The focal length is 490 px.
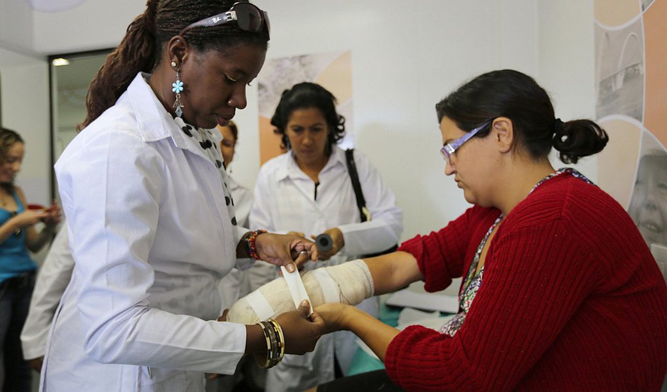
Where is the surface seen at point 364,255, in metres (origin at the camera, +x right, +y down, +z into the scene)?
(0.14, 0.27, 2.27)

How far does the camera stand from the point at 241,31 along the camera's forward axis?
99 centimetres

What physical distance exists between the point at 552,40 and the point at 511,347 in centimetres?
188

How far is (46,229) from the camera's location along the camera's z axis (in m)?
2.40

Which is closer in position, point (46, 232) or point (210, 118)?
point (210, 118)

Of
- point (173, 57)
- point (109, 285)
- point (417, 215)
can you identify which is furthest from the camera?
point (417, 215)

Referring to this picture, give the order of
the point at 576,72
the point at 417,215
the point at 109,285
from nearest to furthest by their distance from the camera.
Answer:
the point at 109,285 < the point at 576,72 < the point at 417,215

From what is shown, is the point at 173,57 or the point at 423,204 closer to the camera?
the point at 173,57

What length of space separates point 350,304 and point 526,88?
0.71 meters

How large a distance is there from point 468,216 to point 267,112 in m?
1.90

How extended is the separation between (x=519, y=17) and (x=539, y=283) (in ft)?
7.12

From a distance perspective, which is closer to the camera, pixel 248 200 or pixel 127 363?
pixel 127 363

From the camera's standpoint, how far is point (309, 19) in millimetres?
3002

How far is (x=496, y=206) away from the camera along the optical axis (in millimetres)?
1232

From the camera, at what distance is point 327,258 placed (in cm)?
176

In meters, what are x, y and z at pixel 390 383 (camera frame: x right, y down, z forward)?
(0.17, 0.54, 1.43)

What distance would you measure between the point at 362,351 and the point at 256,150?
5.34ft

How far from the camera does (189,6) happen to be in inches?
38.9

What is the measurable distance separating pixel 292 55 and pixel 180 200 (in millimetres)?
2250

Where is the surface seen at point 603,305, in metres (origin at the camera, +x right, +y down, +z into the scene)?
(0.50, 0.20, 0.91)

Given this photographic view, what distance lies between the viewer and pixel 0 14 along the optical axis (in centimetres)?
339

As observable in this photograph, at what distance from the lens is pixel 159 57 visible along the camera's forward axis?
1.05m

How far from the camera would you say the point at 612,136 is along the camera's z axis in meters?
1.58
